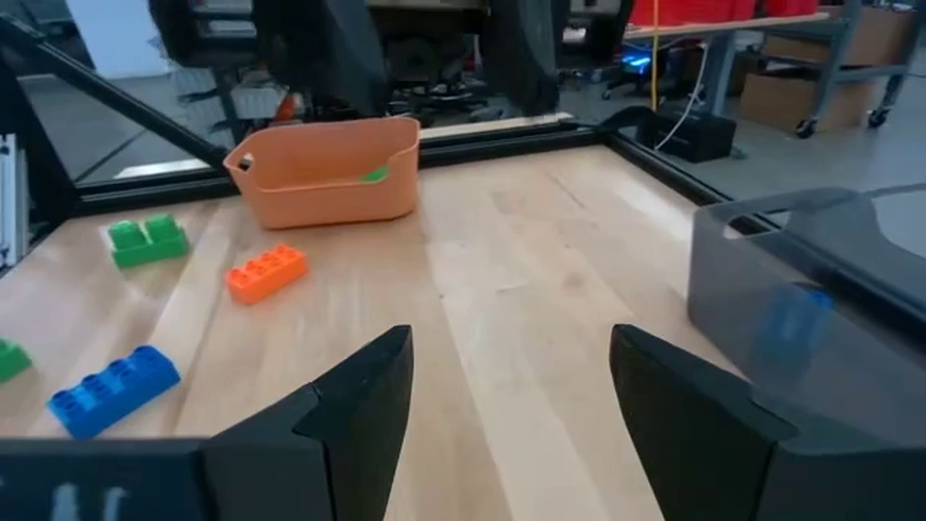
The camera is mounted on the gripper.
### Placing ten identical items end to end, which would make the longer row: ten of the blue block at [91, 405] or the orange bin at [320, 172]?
the orange bin

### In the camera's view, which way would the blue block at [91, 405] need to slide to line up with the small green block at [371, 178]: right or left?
right

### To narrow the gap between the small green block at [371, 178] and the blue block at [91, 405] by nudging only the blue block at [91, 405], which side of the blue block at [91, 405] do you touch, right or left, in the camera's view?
left

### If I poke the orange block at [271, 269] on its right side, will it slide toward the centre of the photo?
no

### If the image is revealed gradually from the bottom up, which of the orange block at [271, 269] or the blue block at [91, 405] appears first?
the blue block

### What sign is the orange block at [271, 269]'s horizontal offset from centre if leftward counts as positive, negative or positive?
positive

